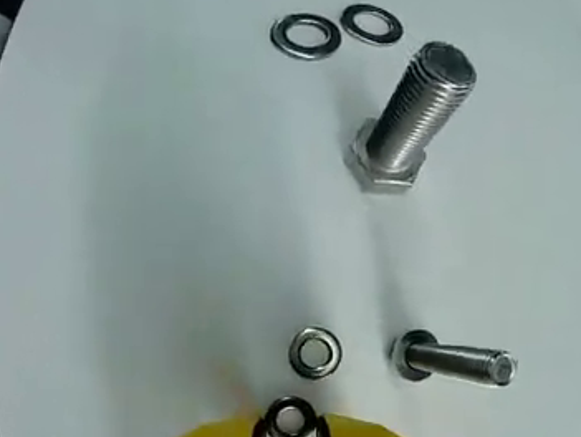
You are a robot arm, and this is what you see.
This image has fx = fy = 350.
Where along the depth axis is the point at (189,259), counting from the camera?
12.4 cm
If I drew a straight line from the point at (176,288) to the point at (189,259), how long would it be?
1.2 cm
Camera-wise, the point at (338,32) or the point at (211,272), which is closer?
the point at (211,272)
